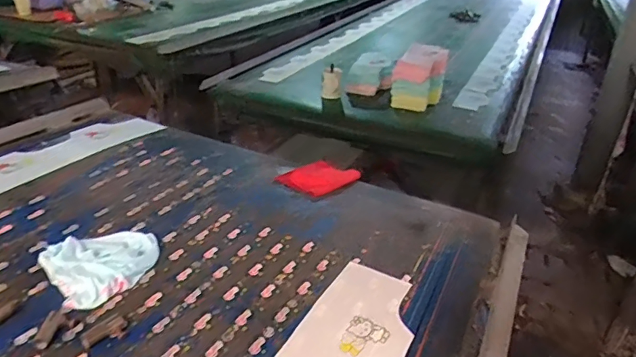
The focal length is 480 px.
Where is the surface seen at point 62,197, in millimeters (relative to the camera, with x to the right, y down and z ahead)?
(-574, 42, 1081)

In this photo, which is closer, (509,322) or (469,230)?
(509,322)

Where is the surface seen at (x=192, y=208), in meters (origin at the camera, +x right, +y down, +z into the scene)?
(-0.279, 0.067, 1.068)

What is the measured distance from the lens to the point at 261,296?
0.83 m

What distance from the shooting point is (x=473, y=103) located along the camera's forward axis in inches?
83.83

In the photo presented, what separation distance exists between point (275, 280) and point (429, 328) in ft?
0.92

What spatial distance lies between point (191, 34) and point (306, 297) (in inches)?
87.73

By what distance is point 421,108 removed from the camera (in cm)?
198.4

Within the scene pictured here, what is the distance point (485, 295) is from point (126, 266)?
2.137ft

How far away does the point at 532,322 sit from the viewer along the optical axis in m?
2.24

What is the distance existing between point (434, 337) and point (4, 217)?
2.877ft

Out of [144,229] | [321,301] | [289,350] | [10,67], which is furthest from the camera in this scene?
[10,67]

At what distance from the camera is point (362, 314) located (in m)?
0.81

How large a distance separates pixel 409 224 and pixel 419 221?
30 mm

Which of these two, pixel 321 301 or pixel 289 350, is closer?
pixel 289 350

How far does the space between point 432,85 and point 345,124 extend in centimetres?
39.3

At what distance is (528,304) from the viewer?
2341 mm

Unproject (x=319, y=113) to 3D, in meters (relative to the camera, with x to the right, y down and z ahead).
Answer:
(0.004, -0.279, 2.079)

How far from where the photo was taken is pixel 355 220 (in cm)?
104.6

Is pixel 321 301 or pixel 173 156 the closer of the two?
pixel 321 301

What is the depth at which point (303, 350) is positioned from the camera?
2.401ft

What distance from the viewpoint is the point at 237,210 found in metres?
1.08

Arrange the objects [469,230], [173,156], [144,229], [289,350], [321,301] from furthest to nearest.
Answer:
[173,156] → [469,230] → [144,229] → [321,301] → [289,350]
